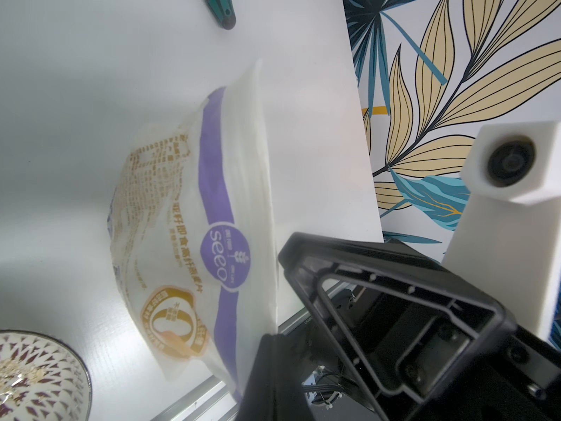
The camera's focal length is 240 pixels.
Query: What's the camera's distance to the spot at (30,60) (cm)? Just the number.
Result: 19.4
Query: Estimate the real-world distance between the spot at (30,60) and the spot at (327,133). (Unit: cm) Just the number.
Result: 38.7
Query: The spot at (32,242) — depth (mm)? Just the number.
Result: 190
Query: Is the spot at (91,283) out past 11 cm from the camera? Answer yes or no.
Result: yes
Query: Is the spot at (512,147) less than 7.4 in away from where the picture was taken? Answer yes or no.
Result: yes
